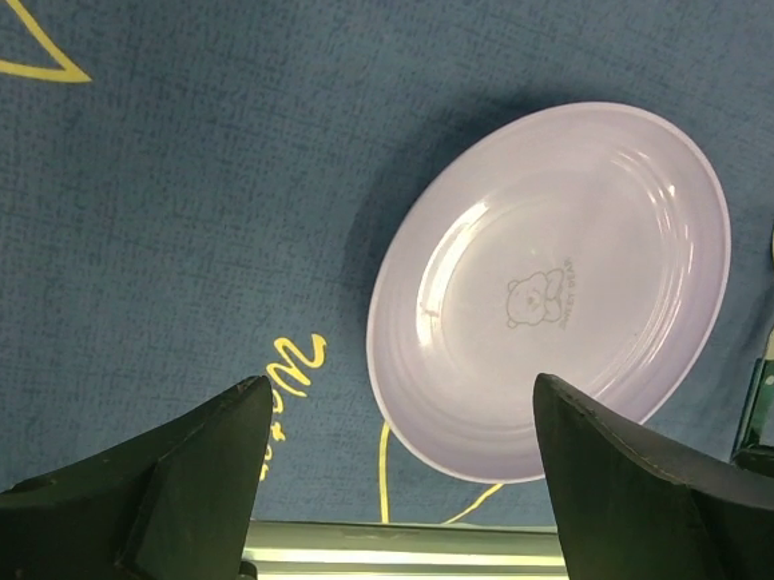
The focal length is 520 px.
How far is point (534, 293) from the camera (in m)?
0.27
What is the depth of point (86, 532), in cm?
6.3
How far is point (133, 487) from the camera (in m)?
0.07
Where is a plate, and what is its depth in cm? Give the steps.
Pixel: (564, 253)
Endpoints: (372, 384), (723, 192)
Apparent size = √((723 - 372)² + (384 - 192)²) = 400 px
True size ≈ 19.4 cm
Depth = focal length · true size / apparent size = 520 · 19.4 / 400 = 25.2 cm
